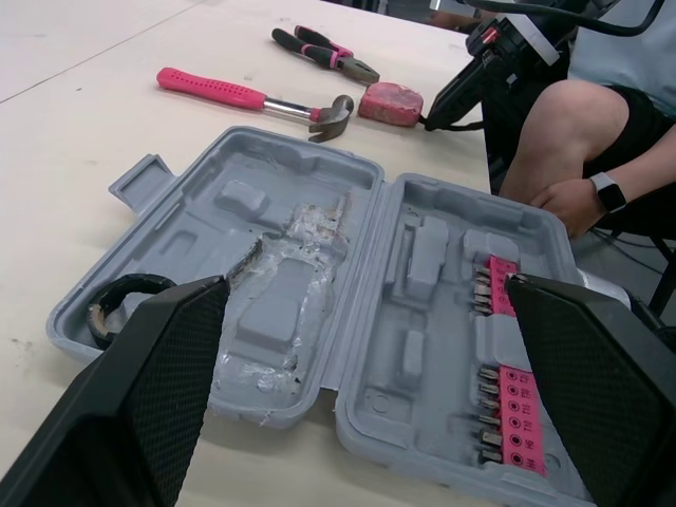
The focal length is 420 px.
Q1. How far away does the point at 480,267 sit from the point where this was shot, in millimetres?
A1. 248 mm.

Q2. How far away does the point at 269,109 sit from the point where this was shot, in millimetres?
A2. 372 mm.

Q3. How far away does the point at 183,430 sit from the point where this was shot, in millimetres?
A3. 73 mm.

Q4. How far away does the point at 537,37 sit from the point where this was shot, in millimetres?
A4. 321 mm.

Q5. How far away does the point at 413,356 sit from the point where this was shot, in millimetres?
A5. 198 mm.

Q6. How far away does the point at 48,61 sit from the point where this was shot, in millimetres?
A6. 376 mm.

